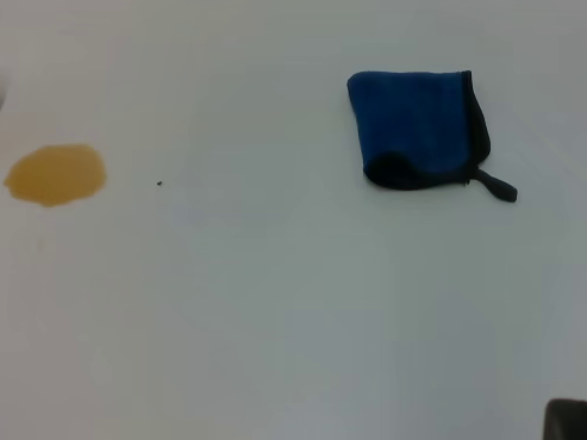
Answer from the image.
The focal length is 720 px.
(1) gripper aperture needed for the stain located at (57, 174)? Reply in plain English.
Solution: 7.5 cm wide.
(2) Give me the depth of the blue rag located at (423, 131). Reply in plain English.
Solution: 60.3 cm from the camera.
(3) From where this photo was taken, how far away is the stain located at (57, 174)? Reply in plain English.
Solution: 59.7 cm or so.
